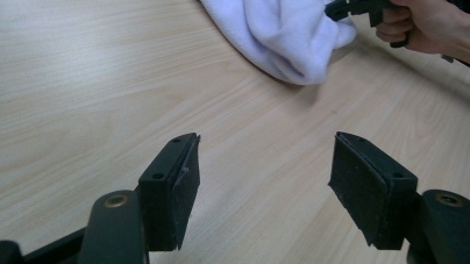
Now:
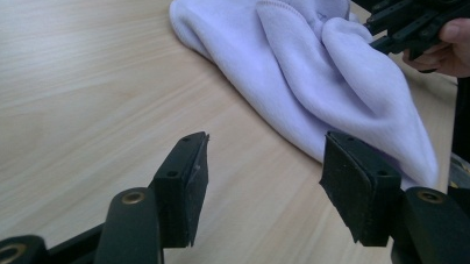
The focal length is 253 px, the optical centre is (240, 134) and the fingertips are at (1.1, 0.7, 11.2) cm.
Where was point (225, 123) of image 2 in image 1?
[264, 126]
